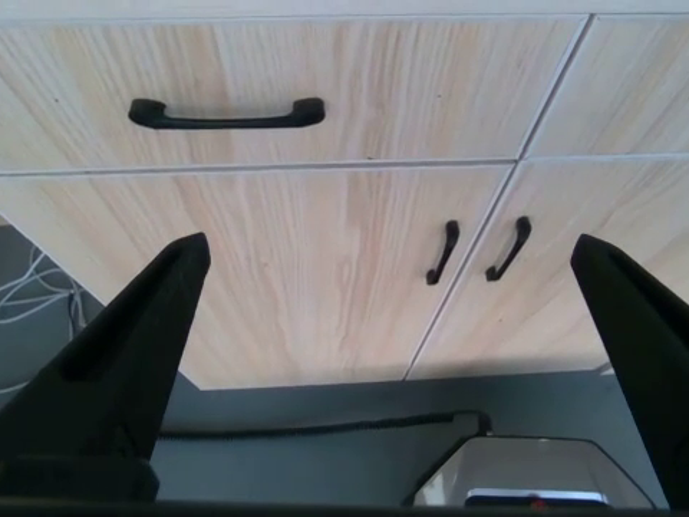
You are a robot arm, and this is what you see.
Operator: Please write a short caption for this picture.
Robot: A robot gripper hovers in front of a closed storage unit.
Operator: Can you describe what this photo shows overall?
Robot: The camera looks down at the front of a pale cabinet with dark handles, standing on a grey floor. Dark gripper fingers reach in from both sides. A black coiled cord and part of a silvery device are at the bottom, and some light-coloured cables lie on the left.
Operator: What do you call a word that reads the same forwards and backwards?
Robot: A palindrome
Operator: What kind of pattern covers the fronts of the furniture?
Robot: Streaky wood grain
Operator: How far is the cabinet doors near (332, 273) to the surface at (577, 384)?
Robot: 31.7 inches.
